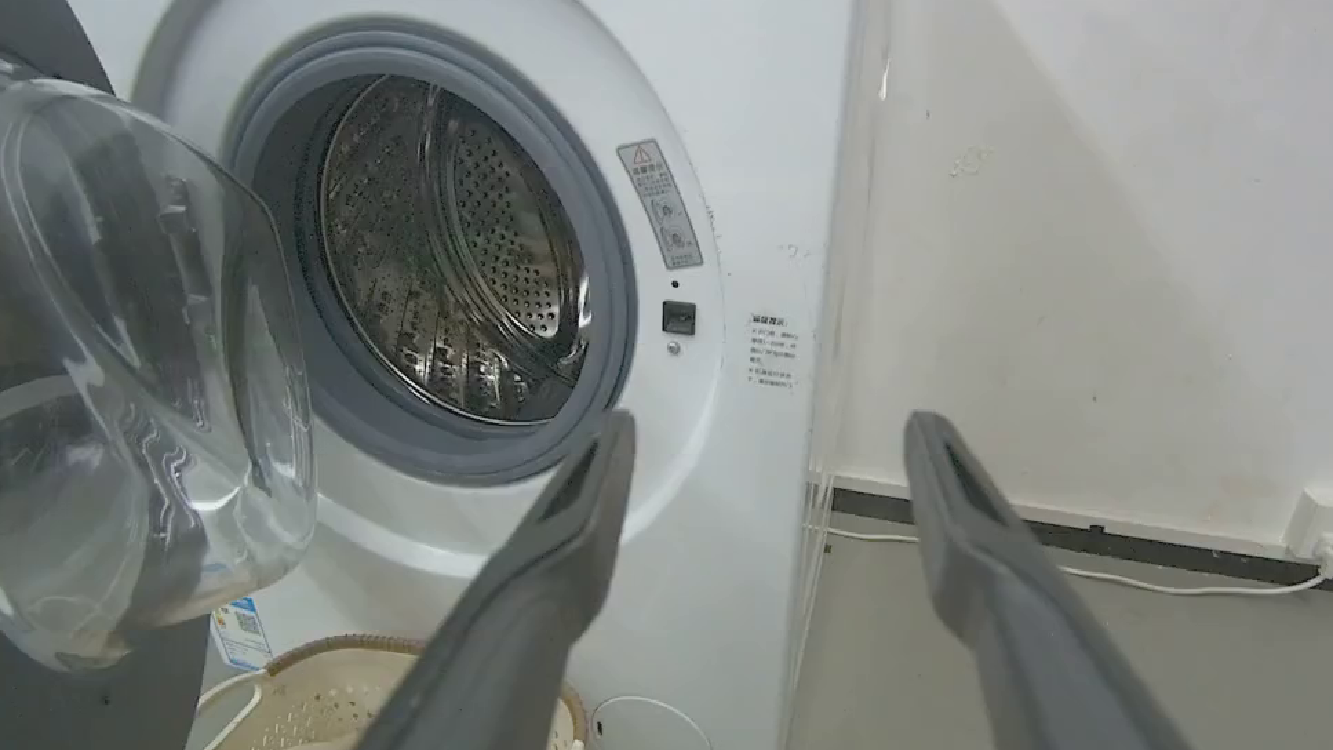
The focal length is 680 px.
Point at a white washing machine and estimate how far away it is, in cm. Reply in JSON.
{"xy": [531, 97], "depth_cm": 41.9}
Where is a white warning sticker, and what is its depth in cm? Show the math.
Location: (641, 159)
Edge pixels: (636, 144), (688, 266)
Size in the image = sqrt((688 - 636)^2 + (266 - 144)^2) = 133 px
True size ≈ 8.0 cm
Depth = focal length * true size / size in the image = 680 * 8.0 / 133 = 40.9 cm
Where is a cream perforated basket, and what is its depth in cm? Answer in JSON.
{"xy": [323, 690], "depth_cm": 60.0}
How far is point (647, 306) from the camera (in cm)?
45.5
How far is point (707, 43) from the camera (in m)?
0.366
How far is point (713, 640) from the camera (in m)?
0.532
